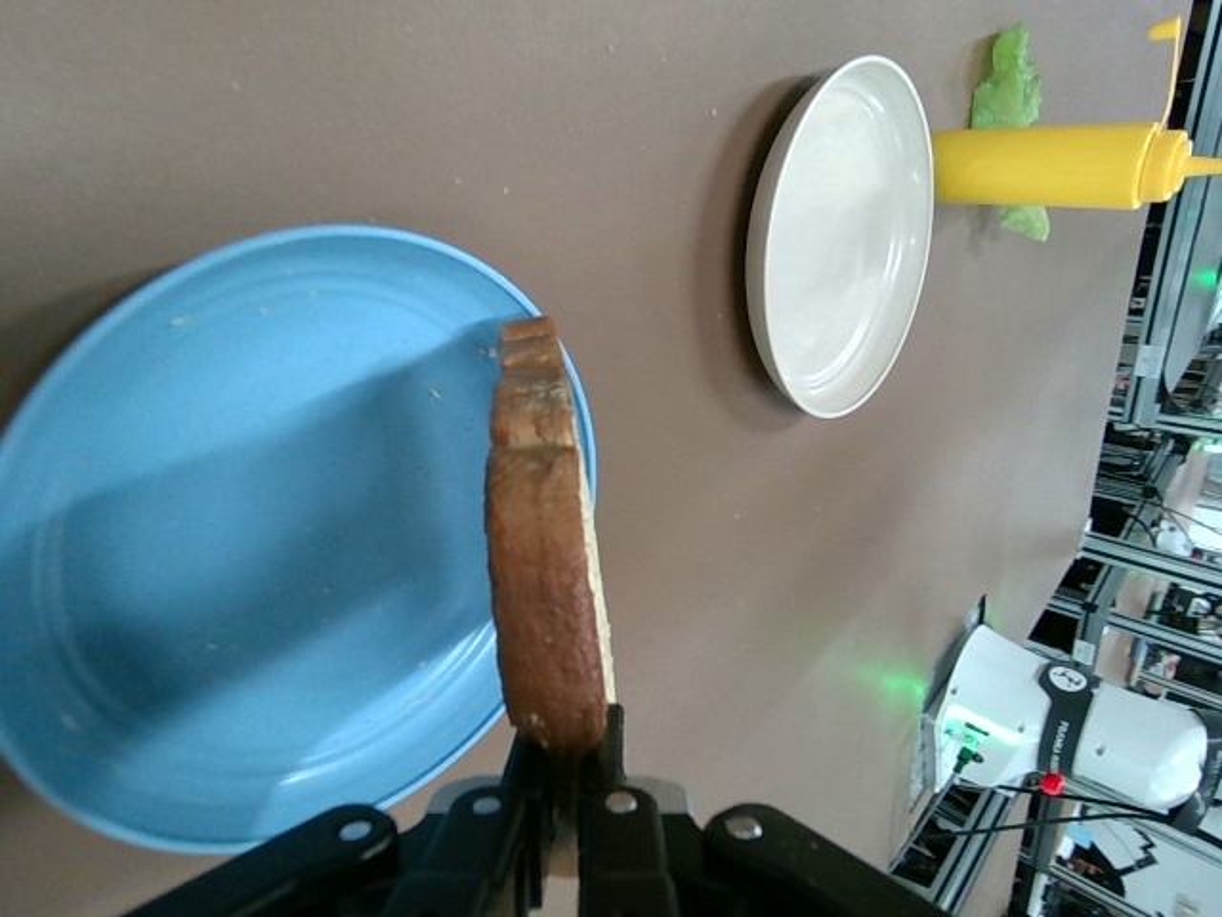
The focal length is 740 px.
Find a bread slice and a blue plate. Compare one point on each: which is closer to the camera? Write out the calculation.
Bread slice: pixel (548, 610), depth ≈ 13.6 cm
Blue plate: pixel (249, 644), depth ≈ 22.9 cm
Depths: 13.6 < 22.9
Answer: bread slice
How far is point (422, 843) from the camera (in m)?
0.114
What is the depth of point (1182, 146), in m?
0.440
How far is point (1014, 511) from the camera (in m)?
0.990
